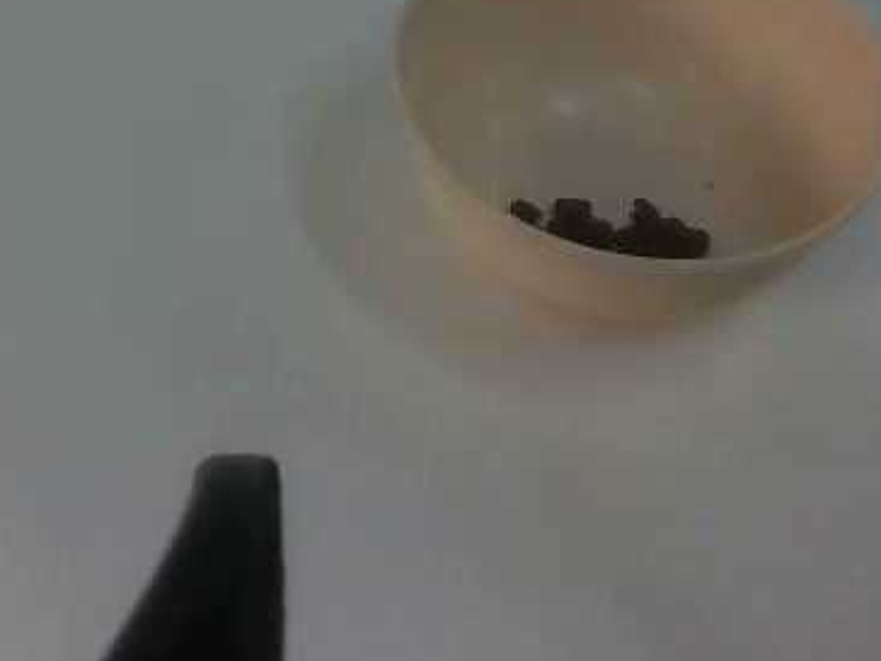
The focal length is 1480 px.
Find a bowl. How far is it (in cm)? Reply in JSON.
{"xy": [606, 54], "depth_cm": 51.2}
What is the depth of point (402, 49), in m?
0.459
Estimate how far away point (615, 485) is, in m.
0.430
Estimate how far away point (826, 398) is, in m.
0.447
